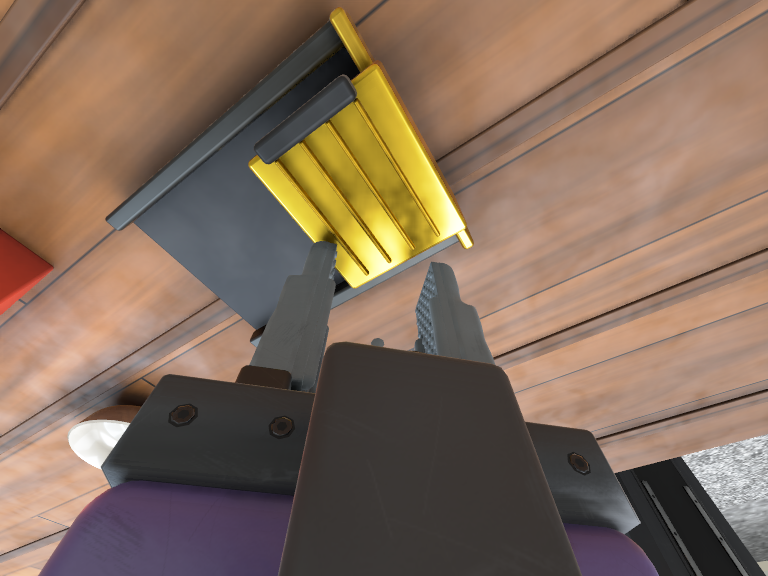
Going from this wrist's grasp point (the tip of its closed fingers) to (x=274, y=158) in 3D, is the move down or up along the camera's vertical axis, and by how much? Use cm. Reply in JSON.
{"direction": "up", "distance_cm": 4.1}

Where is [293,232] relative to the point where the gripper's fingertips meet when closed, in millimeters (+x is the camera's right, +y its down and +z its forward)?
(-48, -26, 31)

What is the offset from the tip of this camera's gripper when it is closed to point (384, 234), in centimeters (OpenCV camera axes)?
(0.3, -1.8, -1.3)

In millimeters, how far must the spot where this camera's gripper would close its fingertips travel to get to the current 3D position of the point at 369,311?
82

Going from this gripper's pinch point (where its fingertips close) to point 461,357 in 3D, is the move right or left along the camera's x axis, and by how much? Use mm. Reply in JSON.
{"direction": "right", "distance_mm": 26}

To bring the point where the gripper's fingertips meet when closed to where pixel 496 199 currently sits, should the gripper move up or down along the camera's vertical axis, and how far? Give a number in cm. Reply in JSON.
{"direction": "up", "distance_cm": 4.5}

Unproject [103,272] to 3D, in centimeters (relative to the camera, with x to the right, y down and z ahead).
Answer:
(-18.1, -1.0, 22.2)

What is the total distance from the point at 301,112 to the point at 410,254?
0.069 metres

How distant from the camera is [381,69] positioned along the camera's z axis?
11.3cm

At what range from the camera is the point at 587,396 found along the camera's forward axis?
287 millimetres

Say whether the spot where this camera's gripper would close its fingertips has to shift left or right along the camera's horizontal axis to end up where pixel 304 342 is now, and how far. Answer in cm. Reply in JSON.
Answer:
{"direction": "left", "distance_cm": 2.0}

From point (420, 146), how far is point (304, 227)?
0.186 ft

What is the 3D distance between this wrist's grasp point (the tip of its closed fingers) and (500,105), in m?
0.101

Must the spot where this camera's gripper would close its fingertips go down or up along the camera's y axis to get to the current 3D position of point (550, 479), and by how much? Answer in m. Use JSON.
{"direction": "down", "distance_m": 0.042}

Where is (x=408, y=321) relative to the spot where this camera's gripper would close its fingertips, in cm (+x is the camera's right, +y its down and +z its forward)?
(2.0, 2.8, 8.4)

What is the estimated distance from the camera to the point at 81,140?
0.576ft

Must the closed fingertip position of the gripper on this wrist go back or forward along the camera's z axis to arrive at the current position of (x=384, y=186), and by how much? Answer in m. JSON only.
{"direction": "back", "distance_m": 0.025}

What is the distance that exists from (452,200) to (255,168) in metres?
0.077

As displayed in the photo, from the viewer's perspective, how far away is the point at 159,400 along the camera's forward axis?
64 millimetres

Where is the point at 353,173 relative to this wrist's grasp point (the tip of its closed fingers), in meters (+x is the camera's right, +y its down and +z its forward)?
(-0.009, -0.039, -0.027)
